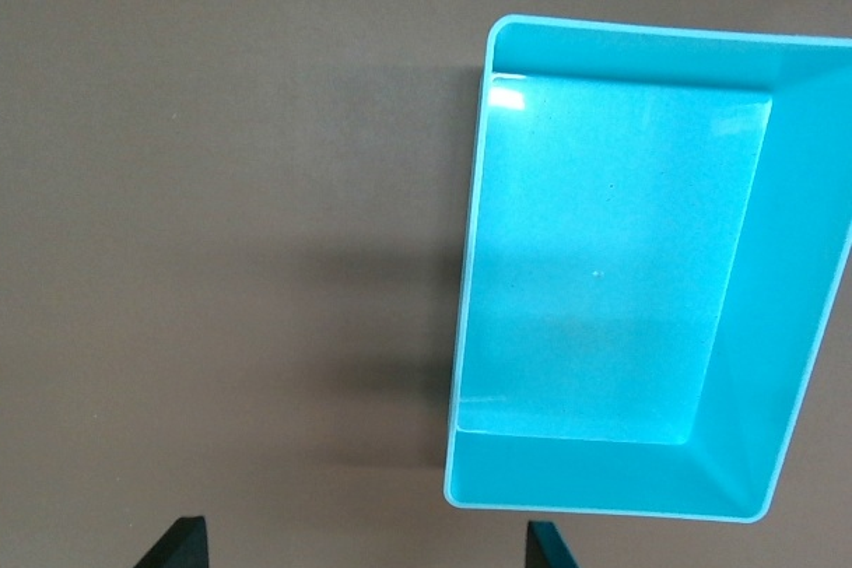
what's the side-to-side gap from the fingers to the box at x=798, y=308 Looks like 28.4cm to the right.
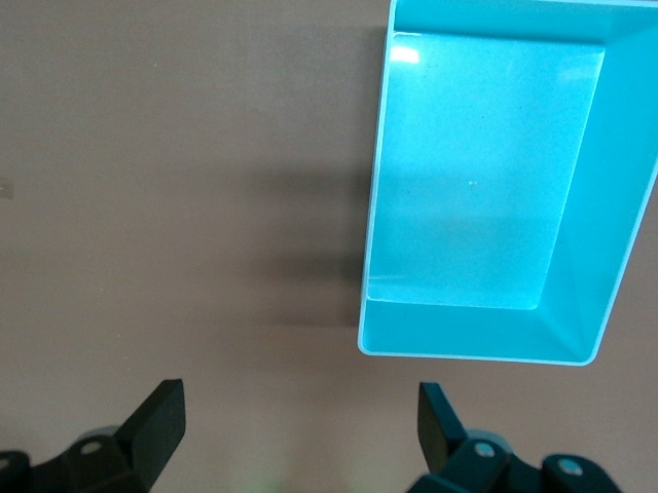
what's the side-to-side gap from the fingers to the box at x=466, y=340 Looks like 15.5cm to the right.
